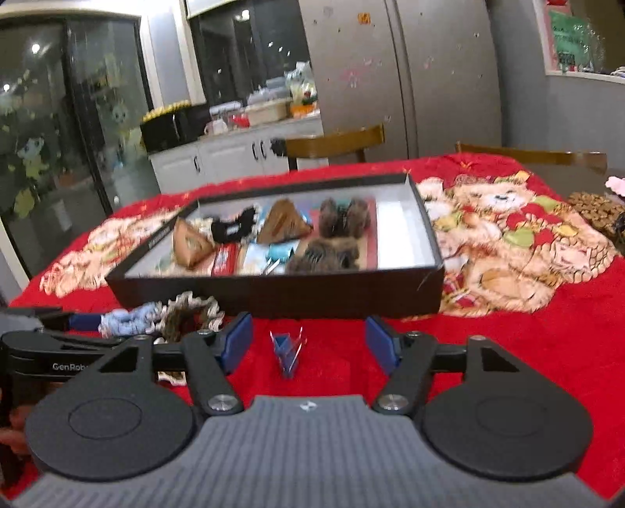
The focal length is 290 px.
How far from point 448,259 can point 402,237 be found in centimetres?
5.5

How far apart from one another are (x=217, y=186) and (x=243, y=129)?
1339 mm

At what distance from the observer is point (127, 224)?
1.788 feet

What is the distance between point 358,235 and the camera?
0.297 metres

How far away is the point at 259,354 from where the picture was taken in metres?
0.195

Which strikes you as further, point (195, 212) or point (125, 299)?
point (195, 212)

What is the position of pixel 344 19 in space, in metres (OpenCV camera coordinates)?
(0.160, -1.055, 1.031)

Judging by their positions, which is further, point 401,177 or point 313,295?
point 401,177

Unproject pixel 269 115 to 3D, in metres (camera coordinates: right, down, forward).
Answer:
(-0.263, -0.871, 1.757)

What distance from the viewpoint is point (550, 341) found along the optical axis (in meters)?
0.140

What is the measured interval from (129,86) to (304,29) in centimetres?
162.4

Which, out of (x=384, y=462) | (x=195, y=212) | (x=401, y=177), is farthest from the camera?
(x=195, y=212)

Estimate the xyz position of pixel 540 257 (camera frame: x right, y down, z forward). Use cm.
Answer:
(22.1, 0.9, 21.4)

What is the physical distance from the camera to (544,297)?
0.174 meters

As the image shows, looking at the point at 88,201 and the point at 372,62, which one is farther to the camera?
the point at 88,201

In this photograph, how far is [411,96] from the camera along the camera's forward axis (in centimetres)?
117.9

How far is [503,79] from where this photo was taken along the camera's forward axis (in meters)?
1.049

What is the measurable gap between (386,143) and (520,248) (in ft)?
3.944

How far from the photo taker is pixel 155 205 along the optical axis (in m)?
0.616

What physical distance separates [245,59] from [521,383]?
2475 millimetres

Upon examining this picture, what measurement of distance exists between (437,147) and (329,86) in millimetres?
598

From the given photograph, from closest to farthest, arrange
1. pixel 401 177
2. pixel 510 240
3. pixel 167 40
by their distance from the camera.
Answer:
pixel 510 240
pixel 401 177
pixel 167 40

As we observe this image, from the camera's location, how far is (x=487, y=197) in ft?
1.115
